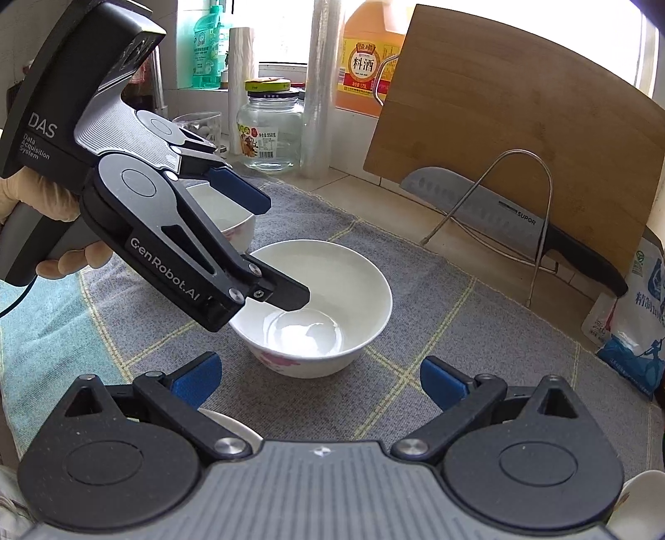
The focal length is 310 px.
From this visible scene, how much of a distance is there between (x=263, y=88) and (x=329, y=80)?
0.10 meters

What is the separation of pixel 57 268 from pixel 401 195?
447 mm

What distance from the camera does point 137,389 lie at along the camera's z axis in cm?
7.7

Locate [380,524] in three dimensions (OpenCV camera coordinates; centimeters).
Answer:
(0.8, 3.4, 3.4)

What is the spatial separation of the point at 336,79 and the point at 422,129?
158 mm

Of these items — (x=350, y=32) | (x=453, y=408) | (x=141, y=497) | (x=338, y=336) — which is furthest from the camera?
(x=350, y=32)

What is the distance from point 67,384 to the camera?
0.18 m

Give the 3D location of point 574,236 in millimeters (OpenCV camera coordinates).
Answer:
(281, -54, 256)

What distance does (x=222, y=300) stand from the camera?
107 mm

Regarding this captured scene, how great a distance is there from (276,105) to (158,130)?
0.32 m

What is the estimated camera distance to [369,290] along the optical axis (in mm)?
226

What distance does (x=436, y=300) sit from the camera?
287 millimetres

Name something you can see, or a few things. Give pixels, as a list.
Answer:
- glass jar (270, 125)

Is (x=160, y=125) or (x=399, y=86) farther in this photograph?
(x=399, y=86)

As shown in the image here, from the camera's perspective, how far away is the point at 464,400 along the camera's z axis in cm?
7.7

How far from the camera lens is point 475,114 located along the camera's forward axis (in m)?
0.28

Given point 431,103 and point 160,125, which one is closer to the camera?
point 160,125

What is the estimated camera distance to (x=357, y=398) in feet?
0.68
